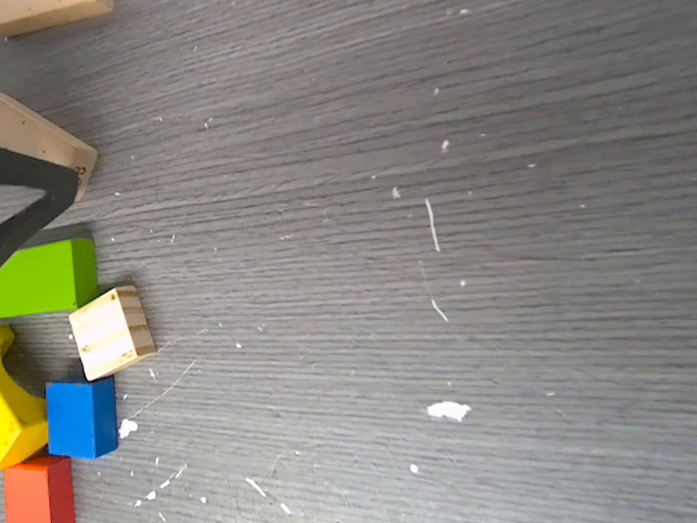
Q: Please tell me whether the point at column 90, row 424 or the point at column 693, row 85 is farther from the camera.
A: The point at column 90, row 424.
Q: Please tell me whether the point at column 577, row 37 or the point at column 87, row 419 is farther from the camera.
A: The point at column 87, row 419.
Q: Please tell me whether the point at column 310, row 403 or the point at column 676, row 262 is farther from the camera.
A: The point at column 310, row 403.
